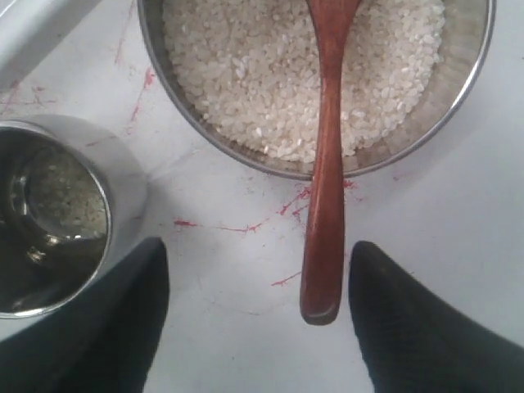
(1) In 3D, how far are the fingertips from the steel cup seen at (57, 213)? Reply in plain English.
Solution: Around 133 mm to the steel cup seen at (57, 213).
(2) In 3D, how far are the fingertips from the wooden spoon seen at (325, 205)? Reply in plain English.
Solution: Around 33 mm to the wooden spoon seen at (325, 205).
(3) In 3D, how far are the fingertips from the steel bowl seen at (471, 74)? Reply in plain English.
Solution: Around 113 mm to the steel bowl seen at (471, 74).
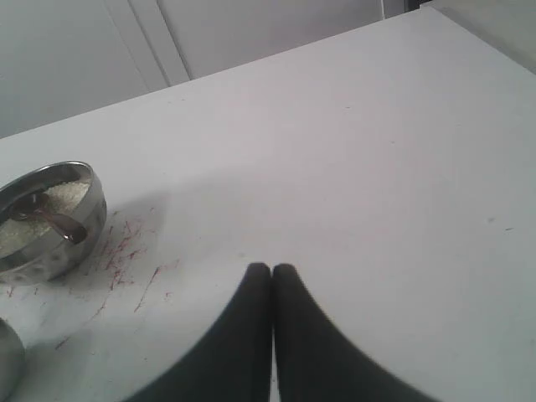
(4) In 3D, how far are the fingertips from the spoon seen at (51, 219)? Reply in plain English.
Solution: Around 305 mm to the spoon seen at (51, 219).
